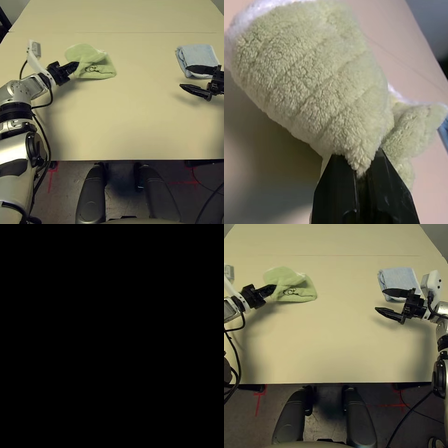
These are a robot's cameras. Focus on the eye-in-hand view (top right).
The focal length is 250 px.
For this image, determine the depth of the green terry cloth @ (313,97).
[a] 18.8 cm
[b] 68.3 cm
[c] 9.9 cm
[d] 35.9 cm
[c]
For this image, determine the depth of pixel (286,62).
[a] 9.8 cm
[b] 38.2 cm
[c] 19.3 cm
[a]
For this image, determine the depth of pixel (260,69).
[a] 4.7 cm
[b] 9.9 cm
[b]
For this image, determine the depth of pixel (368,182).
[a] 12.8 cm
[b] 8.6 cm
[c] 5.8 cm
[b]
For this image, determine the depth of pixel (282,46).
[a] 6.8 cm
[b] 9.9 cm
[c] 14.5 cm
[b]
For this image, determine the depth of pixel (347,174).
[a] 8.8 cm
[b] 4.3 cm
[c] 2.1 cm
[a]
